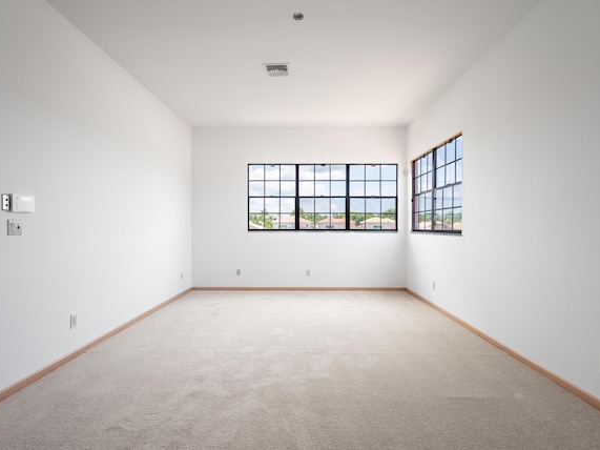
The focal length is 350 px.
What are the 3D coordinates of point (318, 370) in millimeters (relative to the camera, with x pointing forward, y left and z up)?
(2817, -148, -1156)

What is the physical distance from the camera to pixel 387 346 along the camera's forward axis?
11.2 ft

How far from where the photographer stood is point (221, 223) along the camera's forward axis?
637 centimetres

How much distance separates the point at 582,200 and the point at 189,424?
2.89 metres

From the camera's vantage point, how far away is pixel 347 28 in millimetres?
3166

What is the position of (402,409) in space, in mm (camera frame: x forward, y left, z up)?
(2212, -639, -1147)

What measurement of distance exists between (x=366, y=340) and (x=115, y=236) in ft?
9.42

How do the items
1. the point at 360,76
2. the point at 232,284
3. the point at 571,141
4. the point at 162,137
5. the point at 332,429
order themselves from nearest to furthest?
the point at 332,429 → the point at 571,141 → the point at 360,76 → the point at 162,137 → the point at 232,284

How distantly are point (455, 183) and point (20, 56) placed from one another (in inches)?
177

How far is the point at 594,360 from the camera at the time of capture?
2328mm

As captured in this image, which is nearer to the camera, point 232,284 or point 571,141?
point 571,141

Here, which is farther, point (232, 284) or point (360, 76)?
point (232, 284)

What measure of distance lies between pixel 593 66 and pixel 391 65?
1942 mm

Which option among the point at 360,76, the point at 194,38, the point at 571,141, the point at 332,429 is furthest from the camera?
the point at 360,76

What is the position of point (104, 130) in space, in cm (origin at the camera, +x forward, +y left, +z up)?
(362, 202, 97)

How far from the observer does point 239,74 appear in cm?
409

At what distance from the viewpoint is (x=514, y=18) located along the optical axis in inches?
119

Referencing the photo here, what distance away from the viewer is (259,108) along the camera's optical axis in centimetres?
529

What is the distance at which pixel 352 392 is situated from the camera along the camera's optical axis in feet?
7.98

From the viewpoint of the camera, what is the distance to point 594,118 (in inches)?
91.5

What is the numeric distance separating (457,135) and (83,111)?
4.11 meters

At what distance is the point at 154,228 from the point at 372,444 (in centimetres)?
397

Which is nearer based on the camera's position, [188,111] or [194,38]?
[194,38]
